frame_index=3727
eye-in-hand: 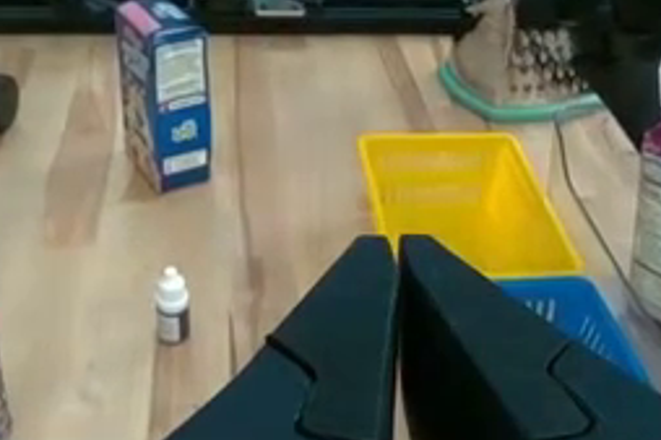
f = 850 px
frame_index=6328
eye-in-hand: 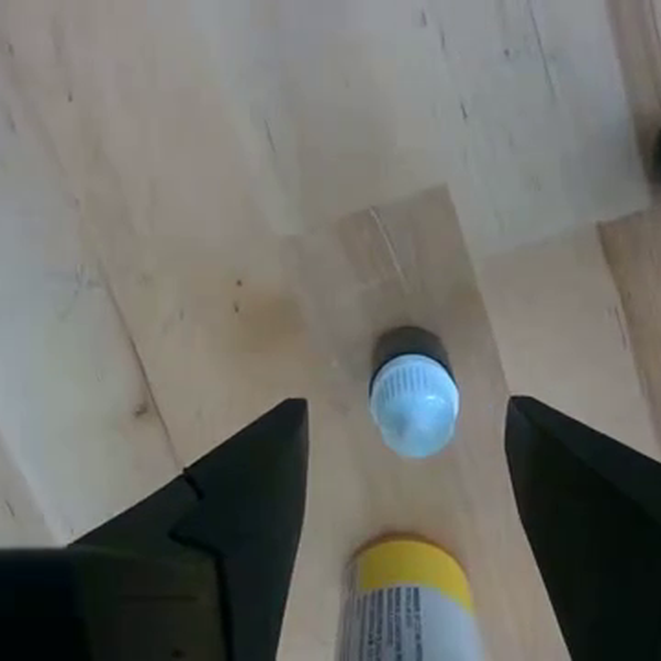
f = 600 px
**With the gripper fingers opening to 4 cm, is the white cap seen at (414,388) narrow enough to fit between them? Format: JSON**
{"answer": true}

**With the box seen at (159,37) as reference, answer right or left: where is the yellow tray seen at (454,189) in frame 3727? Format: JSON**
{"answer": "right"}

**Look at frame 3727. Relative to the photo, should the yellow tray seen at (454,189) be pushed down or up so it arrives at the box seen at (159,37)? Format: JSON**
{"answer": "up"}

